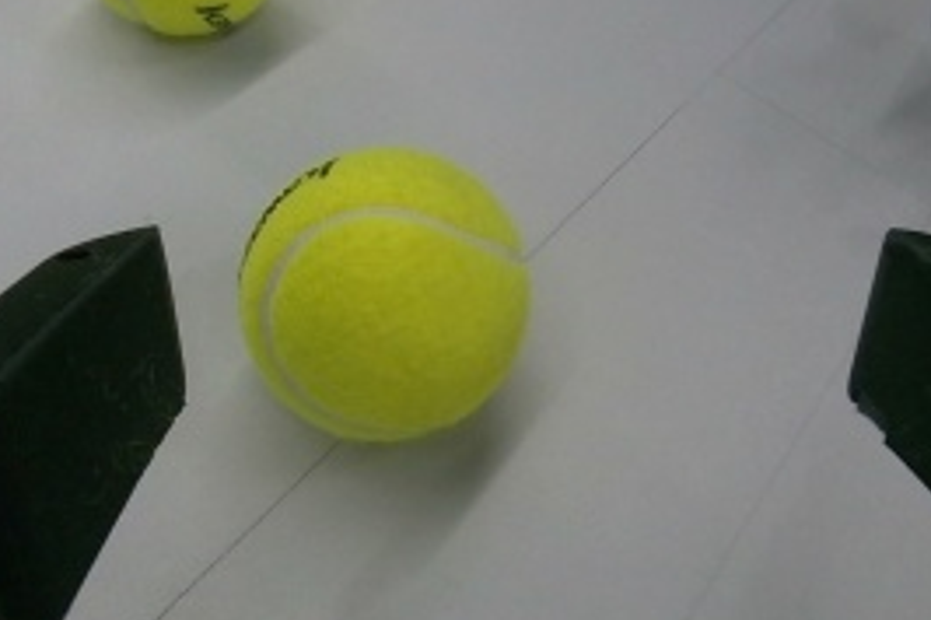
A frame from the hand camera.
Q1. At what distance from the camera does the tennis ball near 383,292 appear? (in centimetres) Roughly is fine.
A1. 15 centimetres, roughly.

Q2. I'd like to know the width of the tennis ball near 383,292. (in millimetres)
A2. The tennis ball near 383,292: about 61 millimetres.

